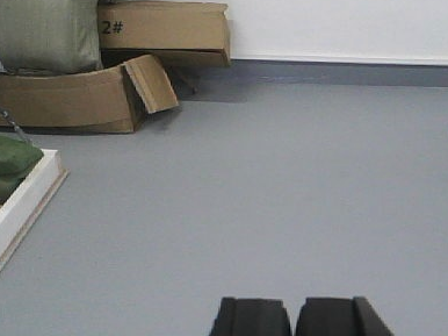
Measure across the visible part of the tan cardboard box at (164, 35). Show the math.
True size: about 25.5 cm
Endpoints: (164, 1), (164, 63)
Size in the image = 63 - 1 = 62 px
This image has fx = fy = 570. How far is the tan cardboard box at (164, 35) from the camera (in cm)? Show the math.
Depth = focal length * true size / size in the image = 570 * 25.5 / 62 = 234.4 cm
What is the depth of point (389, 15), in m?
2.484
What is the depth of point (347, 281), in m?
1.507
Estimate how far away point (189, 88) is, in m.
2.553
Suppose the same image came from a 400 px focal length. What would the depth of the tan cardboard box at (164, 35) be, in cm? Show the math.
Depth = focal length * true size / size in the image = 400 * 25.5 / 62 = 164.5 cm
